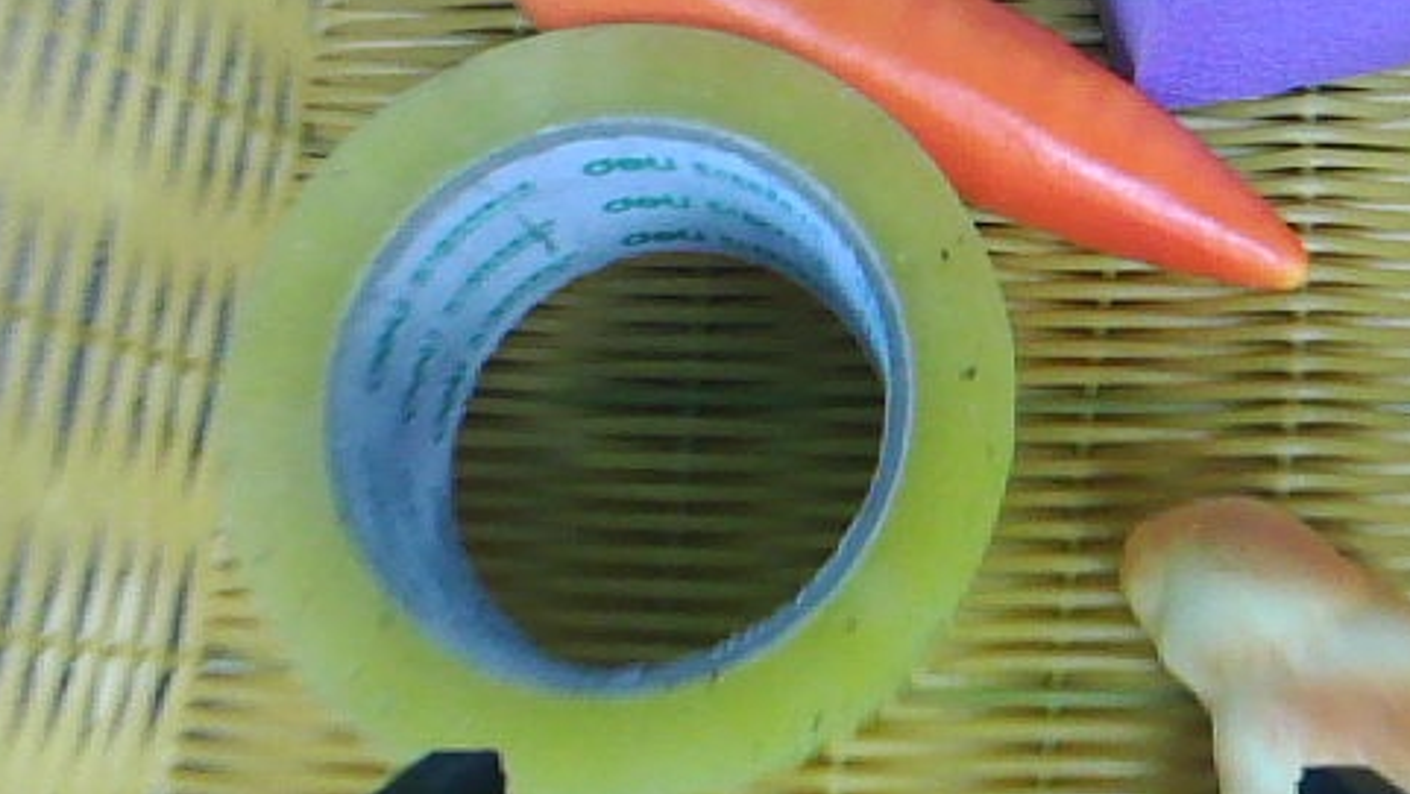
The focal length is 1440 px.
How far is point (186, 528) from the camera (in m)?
0.24
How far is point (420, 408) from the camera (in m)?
0.23
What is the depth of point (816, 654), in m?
0.20
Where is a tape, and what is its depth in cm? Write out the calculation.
Position in the image: (570, 150)
Edge pixels: (265, 260), (975, 569)
Size in pixels = sqrt((975 - 265)^2 + (569 - 260)^2) = 774 px
Real size: about 11.2 cm
Depth = focal length * real size / size in pixels = 1440 * 11.2 / 774 = 20.8 cm
